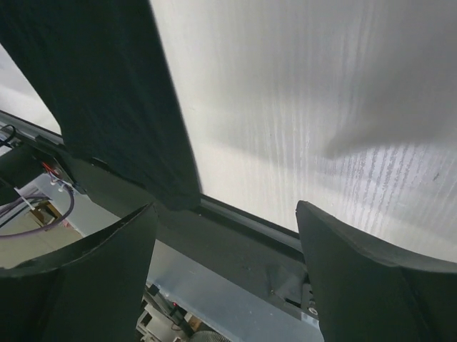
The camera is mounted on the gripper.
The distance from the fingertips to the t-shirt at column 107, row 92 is 14.6 cm.
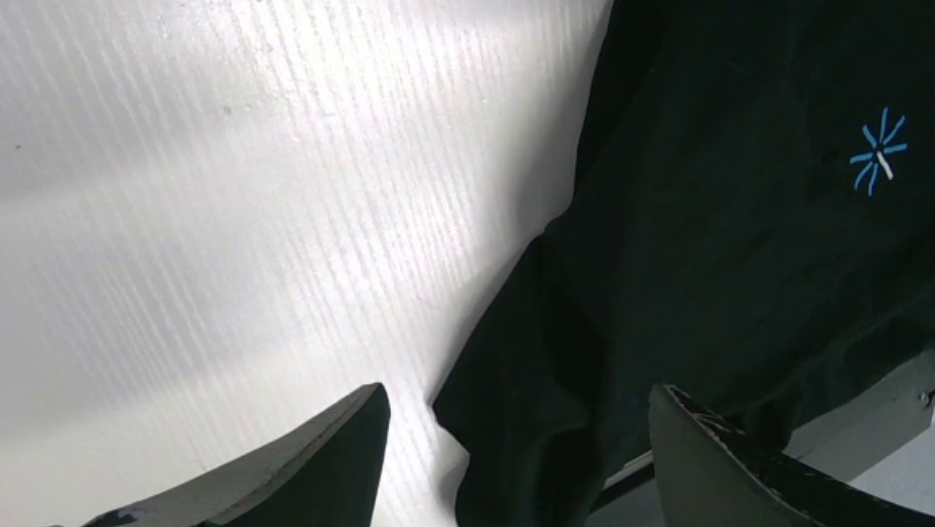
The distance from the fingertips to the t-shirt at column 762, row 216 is 24.0 cm.
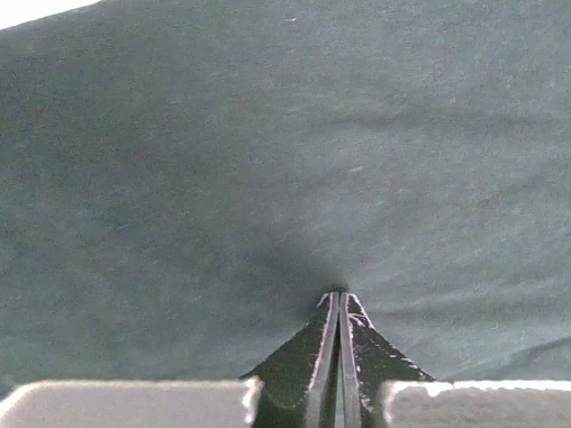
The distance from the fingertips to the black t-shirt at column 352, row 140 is 5.3 cm.
